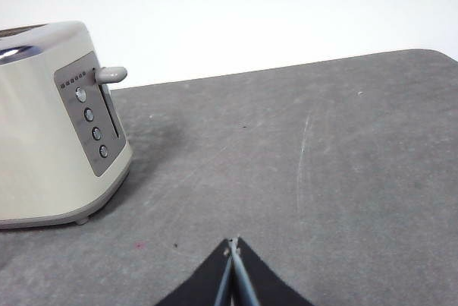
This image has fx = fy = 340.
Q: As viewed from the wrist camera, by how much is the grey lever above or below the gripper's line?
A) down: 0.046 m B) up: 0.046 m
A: B
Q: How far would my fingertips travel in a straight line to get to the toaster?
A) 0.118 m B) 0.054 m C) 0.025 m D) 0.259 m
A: D
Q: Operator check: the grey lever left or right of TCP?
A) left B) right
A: A
